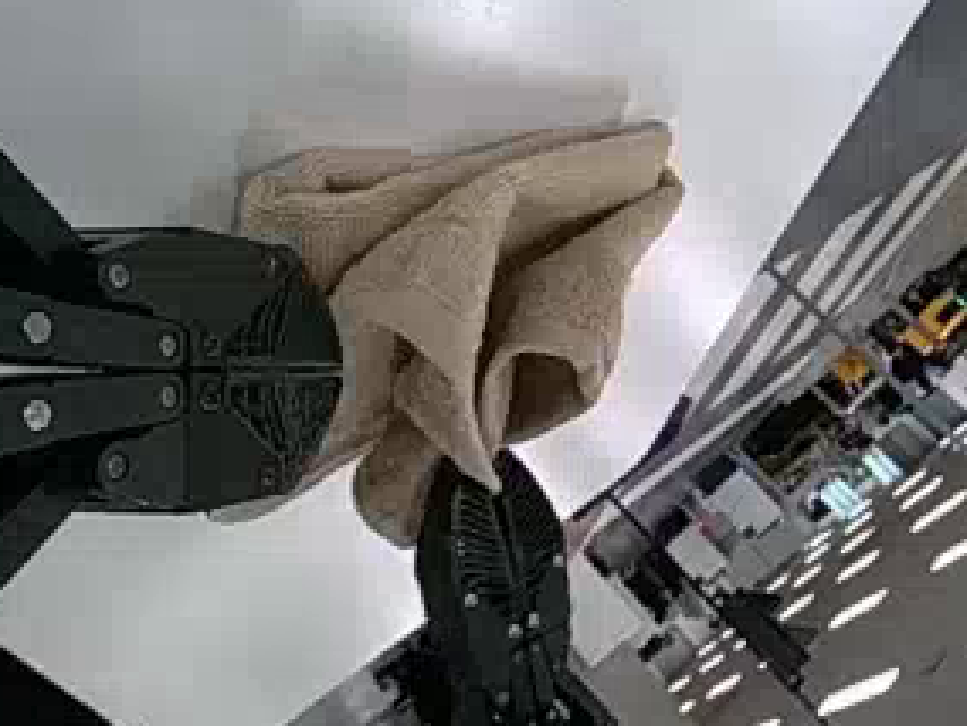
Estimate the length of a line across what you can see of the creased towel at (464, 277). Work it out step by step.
True size ≈ 12.0 cm
Endpoints: (455, 159), (482, 483)
Size in pixels = sqrt((482 - 455)^2 + (483 - 159)^2) = 325 px
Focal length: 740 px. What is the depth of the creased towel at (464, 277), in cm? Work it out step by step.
Depth = focal length * true size / size in pixels = 740 * 12.0 / 325 = 27.3 cm
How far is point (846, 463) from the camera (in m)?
9.183
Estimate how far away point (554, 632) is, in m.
0.299
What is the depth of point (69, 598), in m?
0.312
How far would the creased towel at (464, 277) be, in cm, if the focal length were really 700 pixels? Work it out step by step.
Depth = focal length * true size / size in pixels = 700 * 12.0 / 325 = 25.8 cm
